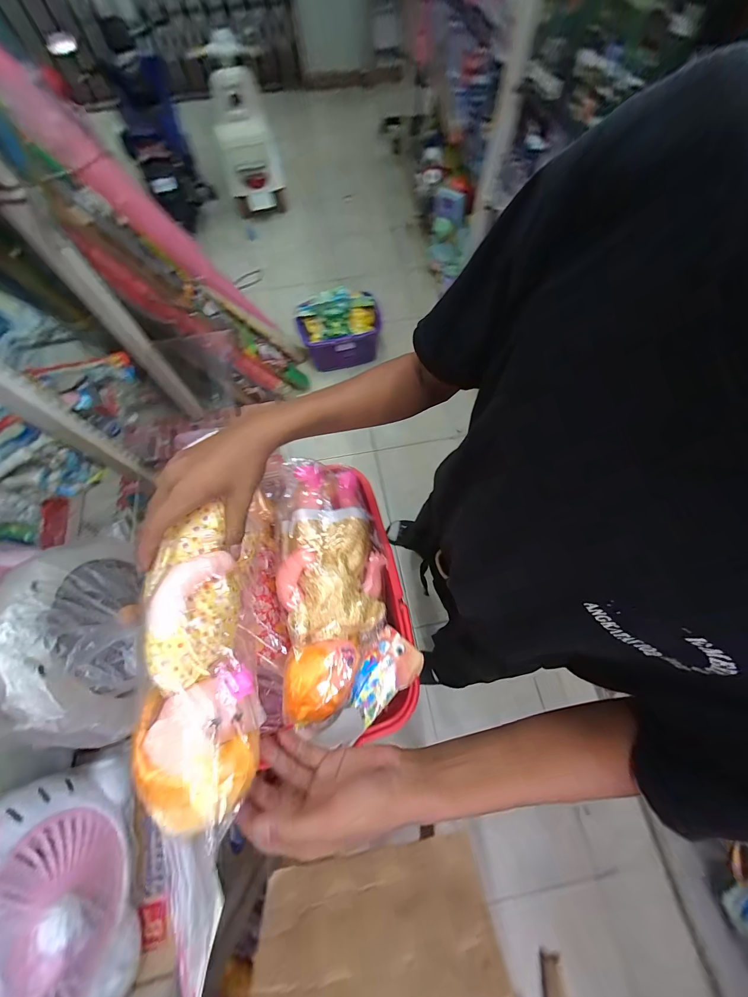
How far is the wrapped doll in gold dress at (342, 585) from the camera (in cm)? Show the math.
Edge pixels: (322, 463), (345, 747)
True span ~ 38.4 cm
Span in the image = sqrt((345 - 322)**2 + (747 - 463)**2) = 285 px
Focal length ~ 330 px
Depth = focal length * true span / span in the image = 330 * 38.4 / 285 = 44.5 cm
